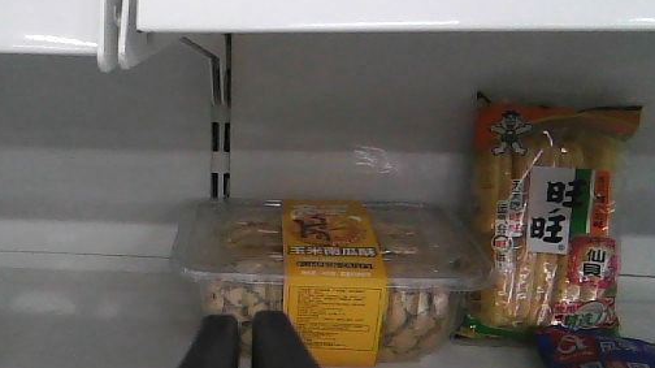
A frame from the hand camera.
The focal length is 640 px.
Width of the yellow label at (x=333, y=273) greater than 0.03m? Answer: yep
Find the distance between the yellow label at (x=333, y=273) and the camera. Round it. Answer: It's 18in away.
